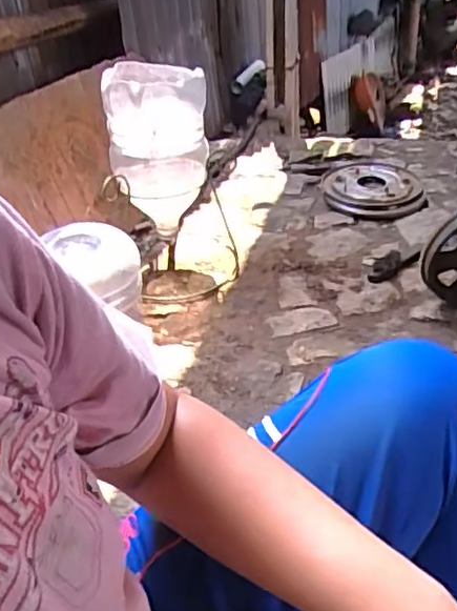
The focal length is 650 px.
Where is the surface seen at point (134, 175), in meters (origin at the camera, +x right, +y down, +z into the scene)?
(-0.226, -0.314, 1.559)

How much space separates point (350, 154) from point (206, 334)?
1.238 meters

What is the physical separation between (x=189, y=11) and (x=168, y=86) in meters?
0.900

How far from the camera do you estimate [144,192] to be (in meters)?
1.587

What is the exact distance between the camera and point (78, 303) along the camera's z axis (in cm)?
30.3

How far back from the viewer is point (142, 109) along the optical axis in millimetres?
1486

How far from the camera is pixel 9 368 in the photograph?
0.262 metres

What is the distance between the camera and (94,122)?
5.674 ft

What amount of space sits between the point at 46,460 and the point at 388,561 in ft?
0.800

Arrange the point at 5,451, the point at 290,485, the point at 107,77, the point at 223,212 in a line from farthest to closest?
the point at 223,212, the point at 107,77, the point at 290,485, the point at 5,451

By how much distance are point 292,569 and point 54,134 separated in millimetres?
1533

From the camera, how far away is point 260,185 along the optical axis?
221.8 cm

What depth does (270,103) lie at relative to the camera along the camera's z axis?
2.809 metres

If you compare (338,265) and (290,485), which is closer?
(290,485)

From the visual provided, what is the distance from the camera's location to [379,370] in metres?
0.569

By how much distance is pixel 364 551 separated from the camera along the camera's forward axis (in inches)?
16.36

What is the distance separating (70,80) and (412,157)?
1299 mm

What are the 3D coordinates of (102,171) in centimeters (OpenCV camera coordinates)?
(-35.0, -37.0, 179.1)

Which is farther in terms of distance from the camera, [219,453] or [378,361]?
[378,361]

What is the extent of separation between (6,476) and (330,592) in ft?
0.783

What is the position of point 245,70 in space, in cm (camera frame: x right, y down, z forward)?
(6.9, -98.1, 273.1)

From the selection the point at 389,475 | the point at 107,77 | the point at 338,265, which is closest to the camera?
the point at 389,475

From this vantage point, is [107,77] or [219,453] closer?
[219,453]
